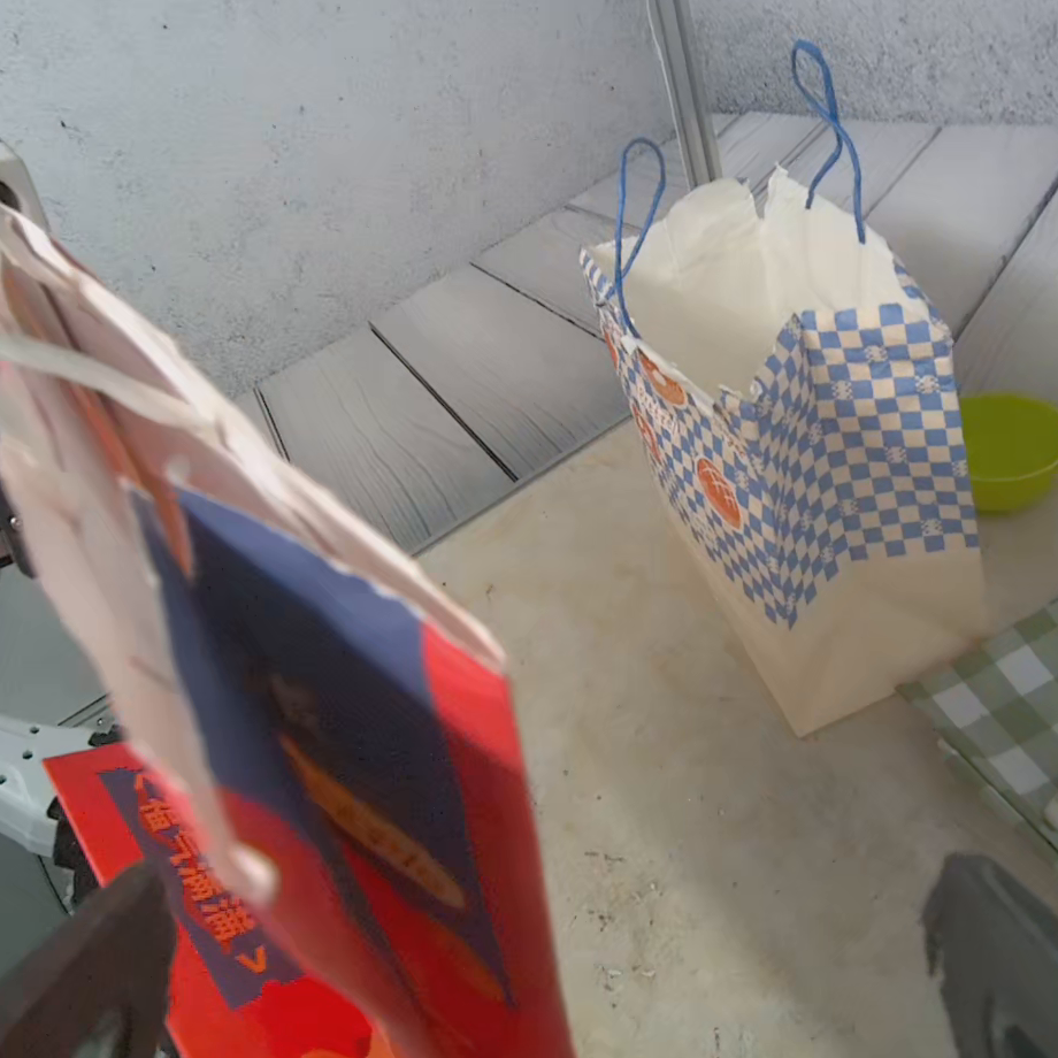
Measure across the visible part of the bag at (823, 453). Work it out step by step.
True span ≈ 37.1 cm
Endpoints: (701, 186), (924, 672)
Apparent span = √((924 - 701)² + (672 - 186)²) = 535 px
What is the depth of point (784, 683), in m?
0.517
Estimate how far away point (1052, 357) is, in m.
0.612
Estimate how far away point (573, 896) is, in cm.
49.4
